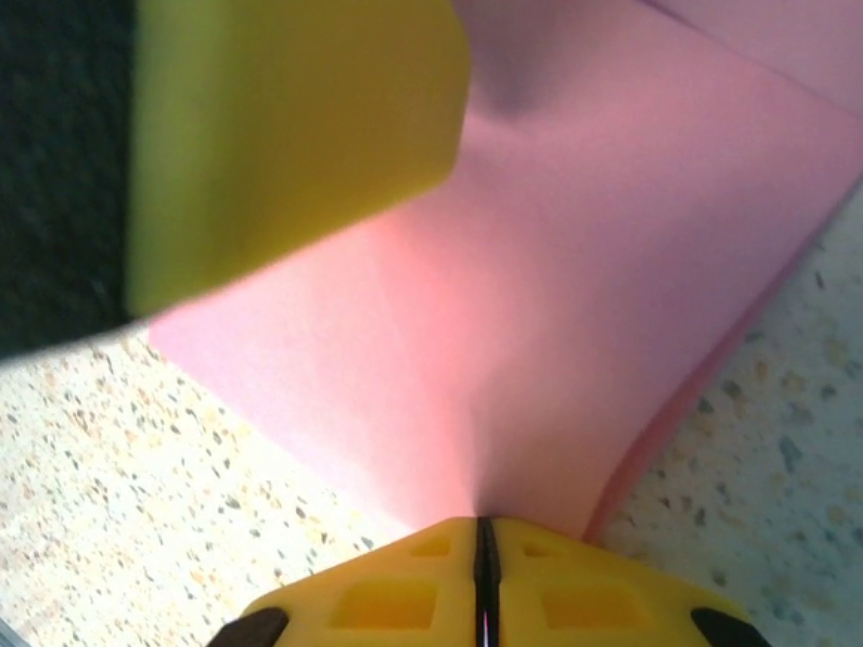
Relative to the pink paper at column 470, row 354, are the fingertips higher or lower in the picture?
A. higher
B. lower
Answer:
B.
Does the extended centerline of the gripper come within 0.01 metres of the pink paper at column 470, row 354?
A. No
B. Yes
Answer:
A.
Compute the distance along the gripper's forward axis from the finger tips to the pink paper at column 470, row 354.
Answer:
0.7 centimetres
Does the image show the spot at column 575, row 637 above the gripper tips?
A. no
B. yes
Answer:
A.
